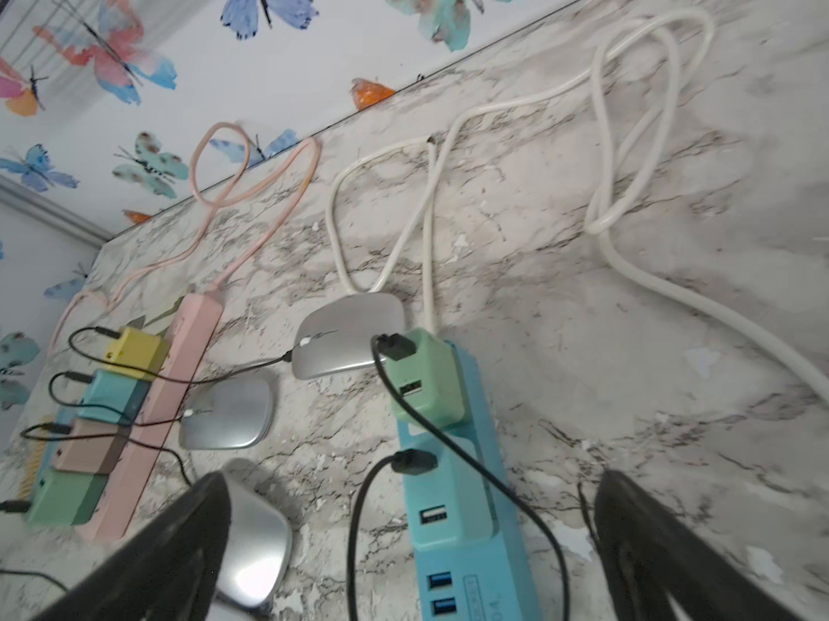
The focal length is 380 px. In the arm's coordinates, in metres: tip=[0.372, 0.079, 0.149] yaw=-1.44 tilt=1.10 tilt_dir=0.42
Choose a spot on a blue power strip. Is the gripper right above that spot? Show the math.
Blue power strip: pixel (487, 569)
Where the gripper would land: (528, 518)
Offset right in the image ≈ -0.016 m
Offset up in the image ≈ -0.019 m
Image right, in the arm's axes = (cos(yaw), sin(yaw)) = (cos(-1.44), sin(-1.44)) = (0.130, -0.991)
Image up, in the arm's axes = (-sin(yaw), cos(yaw)) = (0.991, 0.130)
Move = offset right × image right + offset up × image up = -0.016 × (0.130, -0.991) + (-0.019) × (0.991, 0.130) = (-0.021, 0.013) m
Goal = tip + move = (0.372, 0.079) + (-0.021, 0.013) = (0.351, 0.092) m
Length of the move = √((-0.021)² + 0.013²) = 0.025 m
Lined up (within 0.02 m)? 0.025 ≥ 0.02, so no
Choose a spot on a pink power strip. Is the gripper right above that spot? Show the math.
Pink power strip: pixel (195, 332)
Where the gripper would land: (528, 518)
Offset right in the image ≈ -0.327 m
Offset up in the image ≈ 0.164 m
Image right, in the arm's axes = (cos(yaw), sin(yaw)) = (cos(-1.44), sin(-1.44)) = (0.130, -0.991)
Image up, in the arm's axes = (-sin(yaw), cos(yaw)) = (0.991, 0.130)
Move = offset right × image right + offset up × image up = -0.327 × (0.130, -0.991) + 0.164 × (0.991, 0.130) = (0.120, 0.345) m
Goal = tip + move = (0.372, 0.079) + (0.120, 0.345) = (0.492, 0.424) m
Length of the move = √(0.120² + 0.345²) = 0.365 m
Lined up (within 0.02 m)? 0.365 ≥ 0.02, so no
